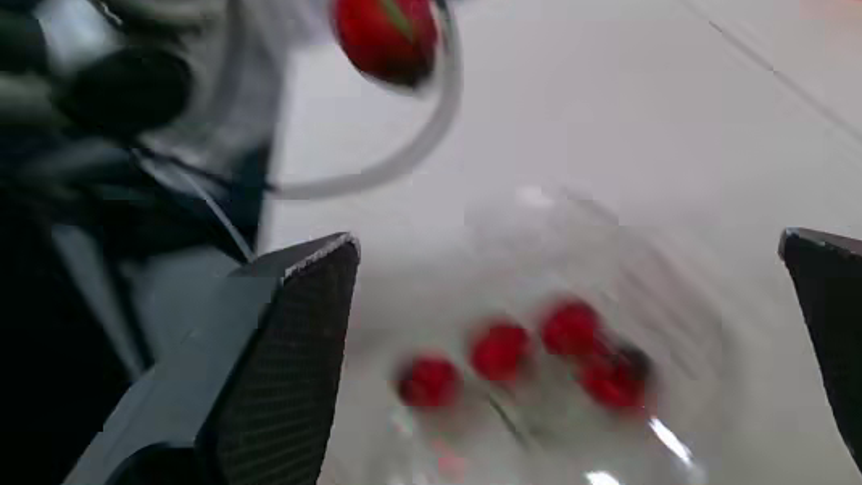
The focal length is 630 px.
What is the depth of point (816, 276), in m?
0.09
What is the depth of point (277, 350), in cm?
6.8
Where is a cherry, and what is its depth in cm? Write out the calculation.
Location: (431, 381)
Opposite edges: (398, 381), (460, 381)
Apparent span = 460 - 398 = 62 px
True span: about 3.0 cm
Distance = focal length * true span / apparent span = 630 * 3.0 / 62 = 30.5 cm
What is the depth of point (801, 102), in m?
0.42
